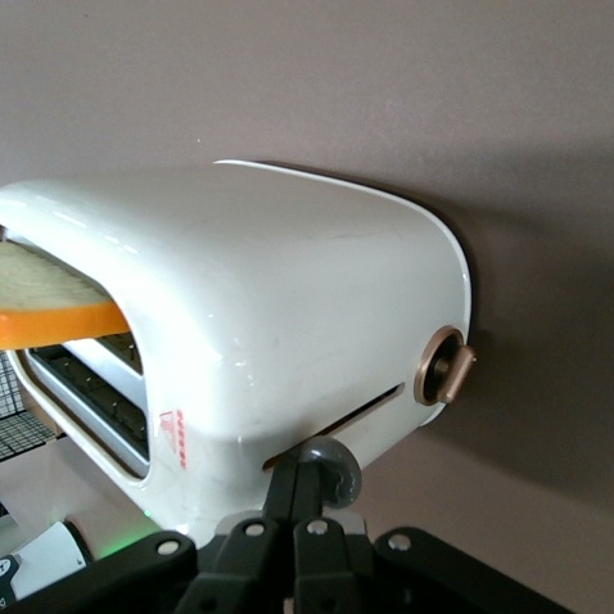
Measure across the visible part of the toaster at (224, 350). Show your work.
True span ~ 25.3 cm
Opposite edges: (17, 372), (468, 326)
Span in pixels = sqrt((468 - 17)**2 + (372 - 326)**2) = 453 px
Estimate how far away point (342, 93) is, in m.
0.288
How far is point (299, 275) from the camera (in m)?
0.178
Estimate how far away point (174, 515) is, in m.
0.191
